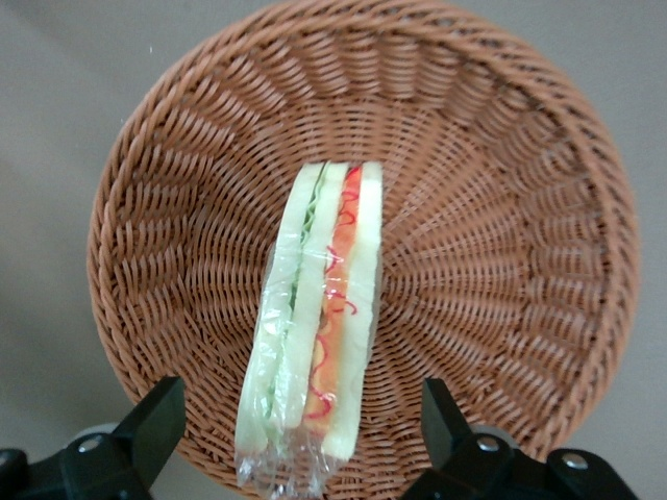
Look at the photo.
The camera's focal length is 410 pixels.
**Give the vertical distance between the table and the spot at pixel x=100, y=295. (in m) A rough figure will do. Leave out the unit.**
0.05

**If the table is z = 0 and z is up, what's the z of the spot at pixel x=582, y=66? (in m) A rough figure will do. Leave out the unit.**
0.00

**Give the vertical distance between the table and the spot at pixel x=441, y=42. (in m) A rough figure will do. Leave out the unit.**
0.05

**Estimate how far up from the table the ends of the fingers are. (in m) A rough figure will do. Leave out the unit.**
0.11

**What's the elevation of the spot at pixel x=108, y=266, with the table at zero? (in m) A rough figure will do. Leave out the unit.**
0.05

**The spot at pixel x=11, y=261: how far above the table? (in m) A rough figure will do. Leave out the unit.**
0.00

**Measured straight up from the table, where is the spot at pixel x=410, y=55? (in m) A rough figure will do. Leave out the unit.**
0.04

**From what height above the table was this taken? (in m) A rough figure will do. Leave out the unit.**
0.26

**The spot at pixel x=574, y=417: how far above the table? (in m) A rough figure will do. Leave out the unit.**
0.06

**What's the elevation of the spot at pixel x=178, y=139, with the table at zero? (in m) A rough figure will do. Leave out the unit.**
0.04

